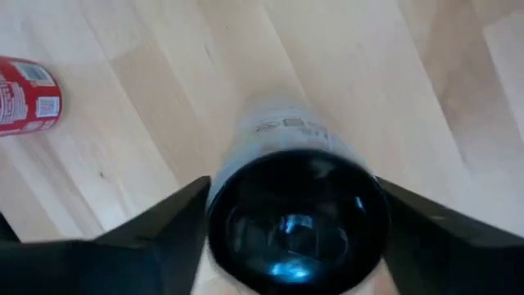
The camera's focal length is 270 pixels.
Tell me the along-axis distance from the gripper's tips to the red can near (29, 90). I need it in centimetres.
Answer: Around 11.1 centimetres.
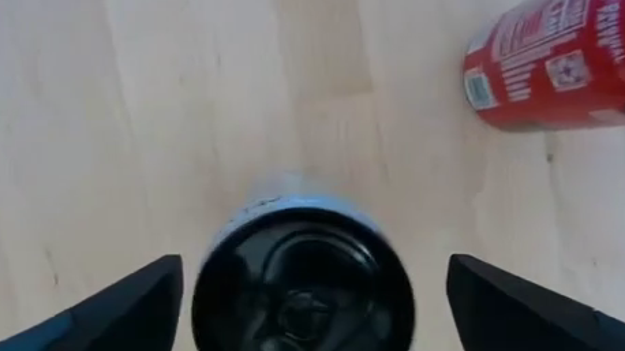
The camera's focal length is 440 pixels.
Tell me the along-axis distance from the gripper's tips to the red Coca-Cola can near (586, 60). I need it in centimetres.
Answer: Around 5.9 centimetres.
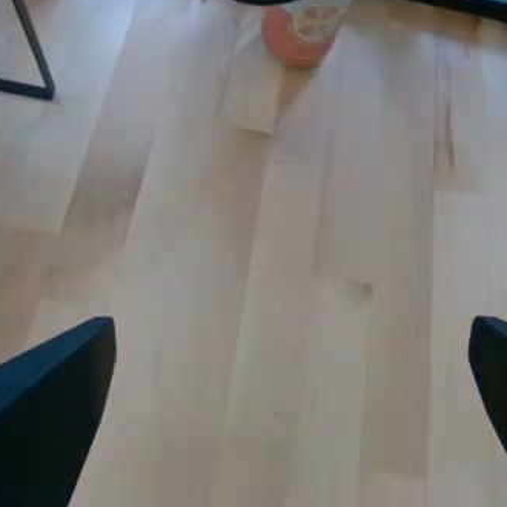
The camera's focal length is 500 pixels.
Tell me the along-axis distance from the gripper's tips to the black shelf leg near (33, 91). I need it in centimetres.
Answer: Around 32.1 centimetres.
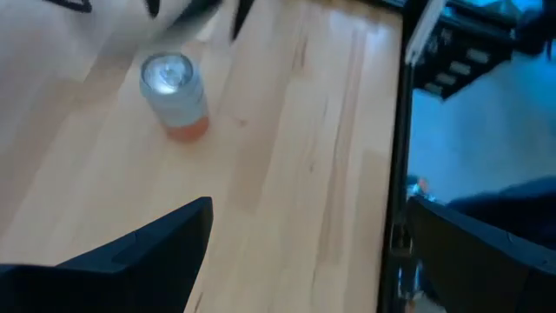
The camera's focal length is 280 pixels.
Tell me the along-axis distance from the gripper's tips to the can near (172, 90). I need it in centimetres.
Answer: Around 20.0 centimetres.
